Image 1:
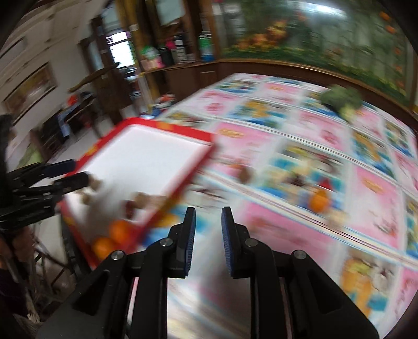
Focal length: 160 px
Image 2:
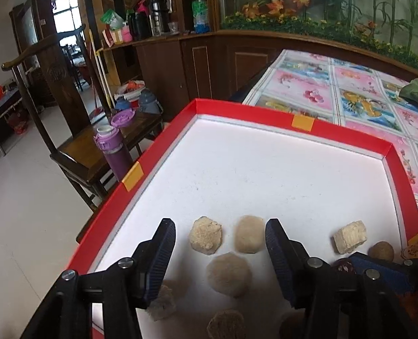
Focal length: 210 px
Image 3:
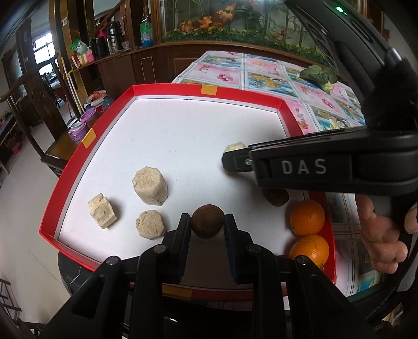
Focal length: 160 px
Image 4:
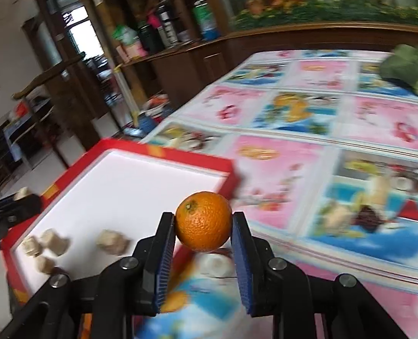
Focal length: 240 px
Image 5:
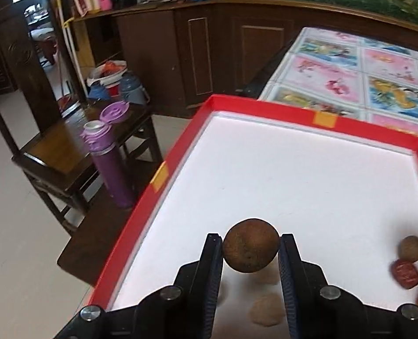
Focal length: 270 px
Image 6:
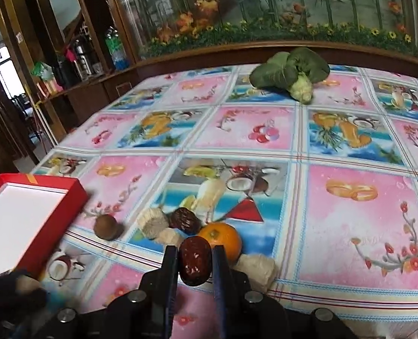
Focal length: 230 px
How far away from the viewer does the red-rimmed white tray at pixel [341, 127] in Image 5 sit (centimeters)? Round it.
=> From the lens, the red-rimmed white tray at pixel [341, 127] in Image 5 is about 28 cm away.
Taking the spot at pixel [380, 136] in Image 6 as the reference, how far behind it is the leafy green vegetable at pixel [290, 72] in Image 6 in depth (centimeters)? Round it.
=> With the spot at pixel [380, 136] in Image 6 set to zero depth, the leafy green vegetable at pixel [290, 72] in Image 6 sits at 9 cm.
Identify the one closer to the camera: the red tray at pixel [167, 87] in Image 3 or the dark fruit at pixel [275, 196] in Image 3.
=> Weighing the red tray at pixel [167, 87] in Image 3 against the dark fruit at pixel [275, 196] in Image 3 for camera distance, the nearer is the dark fruit.
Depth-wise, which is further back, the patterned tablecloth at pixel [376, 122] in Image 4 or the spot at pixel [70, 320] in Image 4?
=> Of the patterned tablecloth at pixel [376, 122] in Image 4 and the spot at pixel [70, 320] in Image 4, the one sitting further away is the patterned tablecloth at pixel [376, 122] in Image 4.
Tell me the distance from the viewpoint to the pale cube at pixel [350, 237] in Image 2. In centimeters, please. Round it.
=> The pale cube at pixel [350, 237] in Image 2 appears at a camera distance of 11 cm.
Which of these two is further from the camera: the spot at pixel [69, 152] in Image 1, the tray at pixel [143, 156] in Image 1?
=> From the camera's viewpoint, the farther of the spot at pixel [69, 152] in Image 1 and the tray at pixel [143, 156] in Image 1 is the spot at pixel [69, 152] in Image 1.
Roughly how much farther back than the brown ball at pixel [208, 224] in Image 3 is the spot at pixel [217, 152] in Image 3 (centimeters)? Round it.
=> With the brown ball at pixel [208, 224] in Image 3 set to zero depth, the spot at pixel [217, 152] in Image 3 sits at 7 cm.
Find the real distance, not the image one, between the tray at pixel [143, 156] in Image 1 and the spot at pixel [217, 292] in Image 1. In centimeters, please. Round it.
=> Measured in 3D, the distance from the tray at pixel [143, 156] in Image 1 to the spot at pixel [217, 292] in Image 1 is 25 cm.
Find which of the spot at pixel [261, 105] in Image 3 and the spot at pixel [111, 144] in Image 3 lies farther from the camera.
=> Of the pair the spot at pixel [261, 105] in Image 3 and the spot at pixel [111, 144] in Image 3, the one farther out is the spot at pixel [261, 105] in Image 3.
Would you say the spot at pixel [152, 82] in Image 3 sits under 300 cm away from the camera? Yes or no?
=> yes
